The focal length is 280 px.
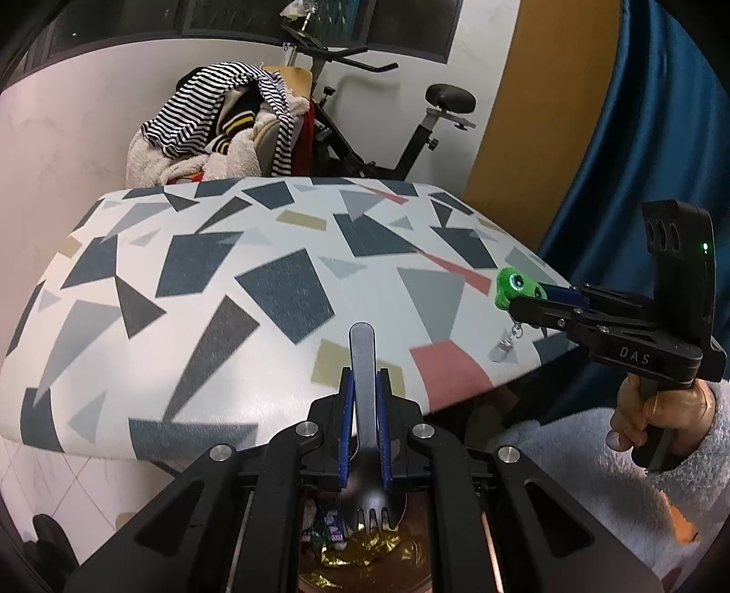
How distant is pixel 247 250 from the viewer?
1.173ft

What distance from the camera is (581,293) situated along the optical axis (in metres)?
0.174

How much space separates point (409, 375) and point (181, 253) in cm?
33.3

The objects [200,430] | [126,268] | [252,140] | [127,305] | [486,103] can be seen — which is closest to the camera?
[200,430]

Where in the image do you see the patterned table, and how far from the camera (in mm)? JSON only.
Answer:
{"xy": [219, 292], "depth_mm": 289}

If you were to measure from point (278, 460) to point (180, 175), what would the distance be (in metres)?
0.916

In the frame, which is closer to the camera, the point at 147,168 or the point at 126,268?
the point at 126,268

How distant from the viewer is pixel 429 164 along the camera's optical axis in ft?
4.068

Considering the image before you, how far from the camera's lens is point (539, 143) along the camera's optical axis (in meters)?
0.563

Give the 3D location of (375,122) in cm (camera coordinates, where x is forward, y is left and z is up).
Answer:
(121.4, -6.4, 92.1)

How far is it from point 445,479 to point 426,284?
0.324m

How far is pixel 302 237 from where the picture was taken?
1.325 ft

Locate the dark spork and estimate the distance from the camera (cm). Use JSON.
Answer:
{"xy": [365, 411], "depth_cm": 10.8}

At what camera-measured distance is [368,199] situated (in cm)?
56.4

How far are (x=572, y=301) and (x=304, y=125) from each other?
3.317ft

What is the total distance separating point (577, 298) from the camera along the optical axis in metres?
0.169

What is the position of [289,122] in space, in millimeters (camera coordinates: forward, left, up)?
(707, 223, 549)

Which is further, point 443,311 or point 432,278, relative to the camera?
point 432,278

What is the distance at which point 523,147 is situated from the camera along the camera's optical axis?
1.941ft
